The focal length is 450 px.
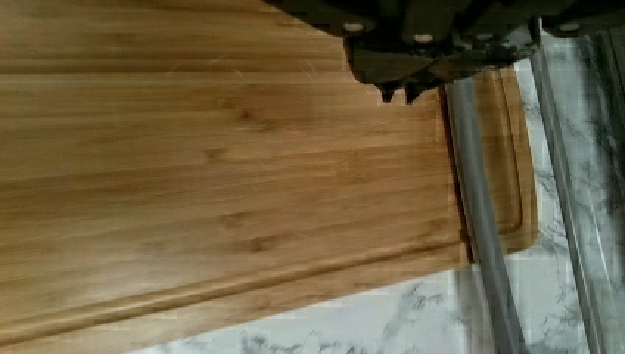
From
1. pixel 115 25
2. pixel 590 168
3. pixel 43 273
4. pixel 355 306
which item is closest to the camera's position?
pixel 43 273

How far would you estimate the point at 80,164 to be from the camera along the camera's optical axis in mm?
220

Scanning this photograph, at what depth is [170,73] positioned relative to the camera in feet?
0.810

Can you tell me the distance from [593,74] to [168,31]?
36.4 centimetres

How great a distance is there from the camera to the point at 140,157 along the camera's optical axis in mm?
232

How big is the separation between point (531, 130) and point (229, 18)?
0.259 metres

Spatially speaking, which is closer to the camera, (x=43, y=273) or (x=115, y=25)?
(x=43, y=273)

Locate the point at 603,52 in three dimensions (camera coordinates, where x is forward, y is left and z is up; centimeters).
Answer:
(41.7, -26.0, 11.0)

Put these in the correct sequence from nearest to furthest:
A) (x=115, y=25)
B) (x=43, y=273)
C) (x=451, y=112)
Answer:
(x=43, y=273) → (x=115, y=25) → (x=451, y=112)

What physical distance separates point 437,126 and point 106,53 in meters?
0.208

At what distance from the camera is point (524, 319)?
13.25 inches

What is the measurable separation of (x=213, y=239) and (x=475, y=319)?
0.636 ft

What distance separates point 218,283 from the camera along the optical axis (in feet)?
0.774

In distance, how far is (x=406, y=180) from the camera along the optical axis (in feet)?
0.964

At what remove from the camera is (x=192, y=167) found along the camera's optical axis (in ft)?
0.792

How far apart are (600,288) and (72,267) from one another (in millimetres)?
379

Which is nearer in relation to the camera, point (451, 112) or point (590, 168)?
point (451, 112)

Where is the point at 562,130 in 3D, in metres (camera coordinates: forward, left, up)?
(0.383, -0.204, 0.035)

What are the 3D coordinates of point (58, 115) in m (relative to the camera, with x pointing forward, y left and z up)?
(0.221, 0.126, 0.027)

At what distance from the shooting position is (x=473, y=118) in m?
0.302

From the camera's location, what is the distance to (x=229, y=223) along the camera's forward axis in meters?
0.243

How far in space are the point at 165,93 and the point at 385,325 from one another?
7.51 inches
